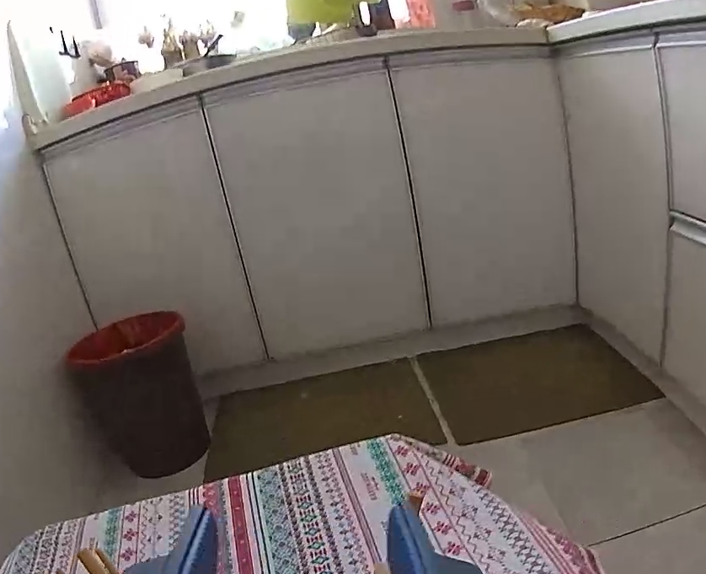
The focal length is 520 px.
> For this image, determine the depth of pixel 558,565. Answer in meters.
0.358 m
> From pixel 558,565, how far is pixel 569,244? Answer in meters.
0.986 m
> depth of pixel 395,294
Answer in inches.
47.8 in
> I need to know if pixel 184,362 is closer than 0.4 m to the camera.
nope
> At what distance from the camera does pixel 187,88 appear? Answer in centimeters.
100.6 cm
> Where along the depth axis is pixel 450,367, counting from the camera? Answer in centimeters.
122.2 cm
